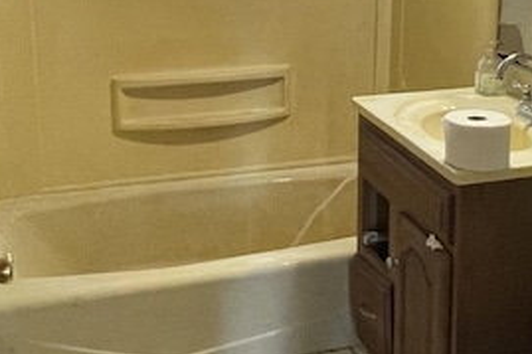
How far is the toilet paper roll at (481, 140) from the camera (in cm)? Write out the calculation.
Endpoints: (444, 140), (511, 140)
Real span ≈ 14.8 cm
Apparent span = 511 − 444 = 67 px
Focal length ≈ 820 px
Distance = focal length × real span ÷ apparent span = 820 × 14.8 ÷ 67 = 181.1 cm
